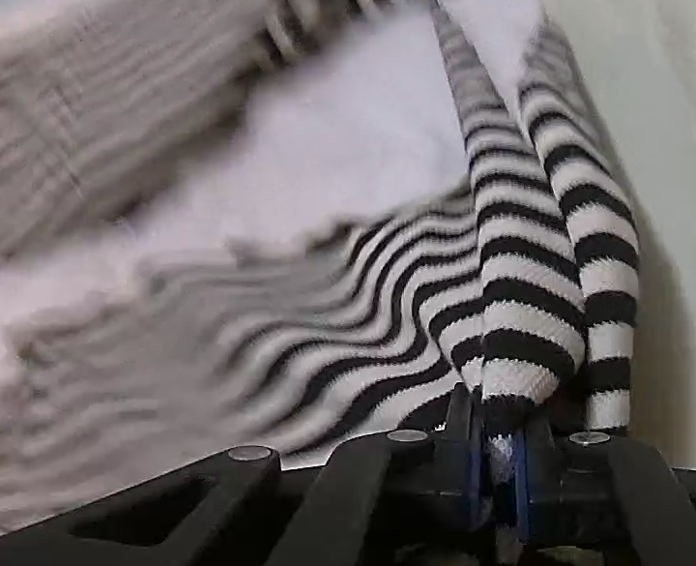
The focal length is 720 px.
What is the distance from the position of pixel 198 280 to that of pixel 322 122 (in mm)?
91

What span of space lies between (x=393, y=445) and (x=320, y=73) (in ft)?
0.890

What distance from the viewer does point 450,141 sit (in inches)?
11.31

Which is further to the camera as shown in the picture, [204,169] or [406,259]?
[204,169]

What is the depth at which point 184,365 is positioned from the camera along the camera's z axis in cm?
31.0

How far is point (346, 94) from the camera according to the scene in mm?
326

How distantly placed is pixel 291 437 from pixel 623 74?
193 millimetres

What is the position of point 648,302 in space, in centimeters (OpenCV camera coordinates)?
(10.1, 0.7, 23.0)

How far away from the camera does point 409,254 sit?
273mm

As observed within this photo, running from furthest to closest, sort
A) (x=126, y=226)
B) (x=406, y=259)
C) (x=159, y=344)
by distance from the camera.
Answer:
(x=126, y=226), (x=159, y=344), (x=406, y=259)

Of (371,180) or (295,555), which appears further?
(371,180)

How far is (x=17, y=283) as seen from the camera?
1.280ft

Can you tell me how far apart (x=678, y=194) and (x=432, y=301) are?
0.317 ft

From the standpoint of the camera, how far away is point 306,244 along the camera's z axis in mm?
304

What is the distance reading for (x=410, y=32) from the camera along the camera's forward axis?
0.327 metres

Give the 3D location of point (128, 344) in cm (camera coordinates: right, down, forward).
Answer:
(-10.4, 2.9, 33.0)

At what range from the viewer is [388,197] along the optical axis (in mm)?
290

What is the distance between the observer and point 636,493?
0.078 meters

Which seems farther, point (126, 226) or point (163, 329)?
point (126, 226)

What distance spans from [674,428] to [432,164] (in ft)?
0.457

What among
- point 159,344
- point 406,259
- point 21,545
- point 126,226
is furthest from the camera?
point 126,226

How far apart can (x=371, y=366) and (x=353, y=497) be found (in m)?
0.179

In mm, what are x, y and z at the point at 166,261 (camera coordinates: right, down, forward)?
(-87, -9, 340)
